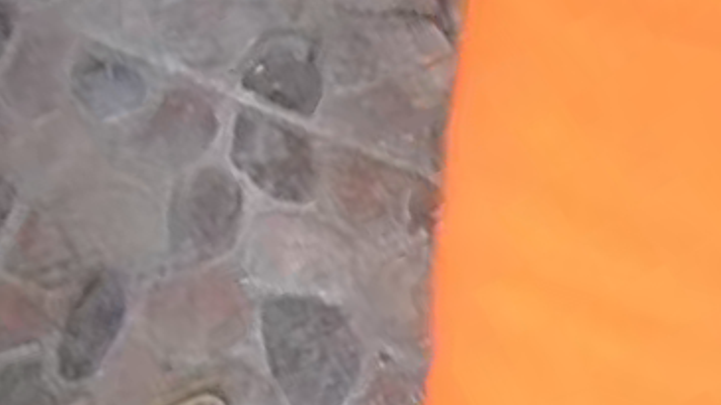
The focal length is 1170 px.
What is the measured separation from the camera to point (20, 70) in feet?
1.749

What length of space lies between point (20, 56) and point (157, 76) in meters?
0.066

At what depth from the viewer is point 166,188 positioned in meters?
0.507

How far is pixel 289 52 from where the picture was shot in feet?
1.744

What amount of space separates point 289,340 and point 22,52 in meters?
0.189

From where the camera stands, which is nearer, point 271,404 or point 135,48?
point 271,404

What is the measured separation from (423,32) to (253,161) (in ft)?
0.325

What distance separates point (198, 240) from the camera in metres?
0.497

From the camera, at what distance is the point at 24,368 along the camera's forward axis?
1.565ft

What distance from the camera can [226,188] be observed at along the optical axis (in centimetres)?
50.7

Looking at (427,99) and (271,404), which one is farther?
(427,99)

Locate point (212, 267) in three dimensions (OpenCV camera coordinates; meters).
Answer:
(-0.062, 0.027, 0.492)

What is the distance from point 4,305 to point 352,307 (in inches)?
5.68

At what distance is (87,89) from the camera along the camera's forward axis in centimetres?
52.4

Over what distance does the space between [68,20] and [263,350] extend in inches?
7.32

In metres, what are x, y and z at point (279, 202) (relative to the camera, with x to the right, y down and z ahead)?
(-0.035, 0.000, 0.504)

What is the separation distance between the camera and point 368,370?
0.472 m

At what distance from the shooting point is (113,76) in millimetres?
527

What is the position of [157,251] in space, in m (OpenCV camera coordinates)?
(-0.086, 0.021, 0.495)

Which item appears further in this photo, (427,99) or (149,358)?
(427,99)

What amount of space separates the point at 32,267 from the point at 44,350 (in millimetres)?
37
